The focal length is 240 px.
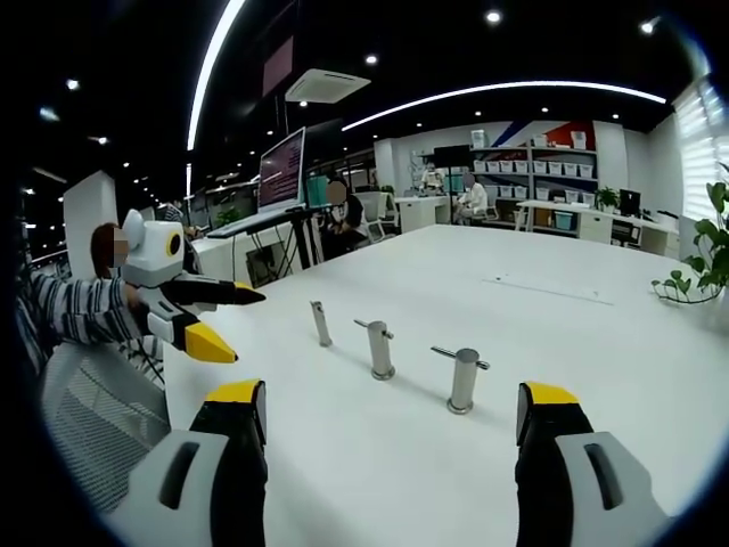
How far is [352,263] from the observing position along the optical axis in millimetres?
659

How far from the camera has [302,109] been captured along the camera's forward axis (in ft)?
11.316

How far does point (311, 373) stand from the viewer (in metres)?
0.262

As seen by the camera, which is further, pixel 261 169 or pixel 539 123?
pixel 539 123

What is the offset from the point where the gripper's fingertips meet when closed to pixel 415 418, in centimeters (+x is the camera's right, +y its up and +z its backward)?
(2.8, -6.4, -6.5)

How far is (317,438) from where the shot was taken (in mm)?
175

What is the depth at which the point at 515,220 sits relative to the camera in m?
4.183

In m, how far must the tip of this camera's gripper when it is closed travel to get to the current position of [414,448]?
0.087

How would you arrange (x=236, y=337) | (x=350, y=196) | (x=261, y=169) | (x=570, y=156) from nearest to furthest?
(x=236, y=337) < (x=261, y=169) < (x=350, y=196) < (x=570, y=156)

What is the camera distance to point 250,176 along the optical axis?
186.38 inches

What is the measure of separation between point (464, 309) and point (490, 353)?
117 mm

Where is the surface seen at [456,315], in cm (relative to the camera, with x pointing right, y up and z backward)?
(11.7, -5.5, -35.4)

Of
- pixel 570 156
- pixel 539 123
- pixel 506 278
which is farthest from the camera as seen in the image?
pixel 539 123

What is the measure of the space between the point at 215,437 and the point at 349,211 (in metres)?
2.422

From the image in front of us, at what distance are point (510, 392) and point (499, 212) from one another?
5.024 m

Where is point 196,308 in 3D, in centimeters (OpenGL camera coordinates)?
(-22.6, -3.6, -23.4)

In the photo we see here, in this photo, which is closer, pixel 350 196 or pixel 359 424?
pixel 359 424

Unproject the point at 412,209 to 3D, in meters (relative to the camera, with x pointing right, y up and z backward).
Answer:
(0.498, 1.045, -3.490)

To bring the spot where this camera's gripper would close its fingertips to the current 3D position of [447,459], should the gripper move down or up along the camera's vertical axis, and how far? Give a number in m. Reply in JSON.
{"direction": "down", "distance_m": 0.080}

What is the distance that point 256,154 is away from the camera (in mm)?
4484

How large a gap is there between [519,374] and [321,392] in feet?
0.705

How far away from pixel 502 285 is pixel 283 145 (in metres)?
0.766

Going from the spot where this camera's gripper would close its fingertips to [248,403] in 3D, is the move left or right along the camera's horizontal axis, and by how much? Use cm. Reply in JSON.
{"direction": "left", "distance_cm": 7.9}

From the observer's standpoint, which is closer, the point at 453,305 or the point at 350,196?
the point at 453,305

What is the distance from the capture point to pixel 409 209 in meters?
3.517

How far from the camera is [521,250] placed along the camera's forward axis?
0.646 m

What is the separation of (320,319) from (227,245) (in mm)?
1766
